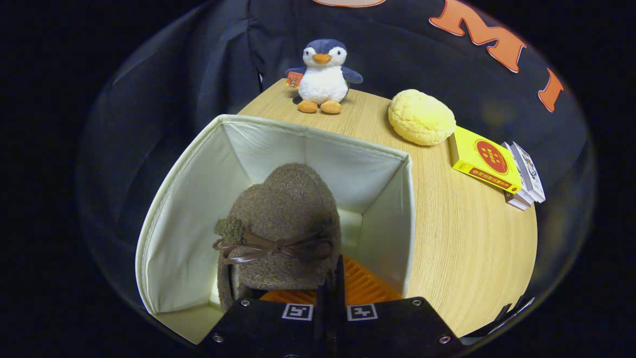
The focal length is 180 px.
> How much farther into the scene does the penguin plush at (323, 76) lie than the yellow bun-shaped toy at (421, 117)?
About 0.049 metres further away.
> How much farther into the scene does the spot at (273, 72) lie than the round wooden table at (471, 244)?
About 0.455 metres further away.
> How much farther into the scene does the spot at (283, 120) lie than the spot at (431, 292)?
About 0.219 metres further away.
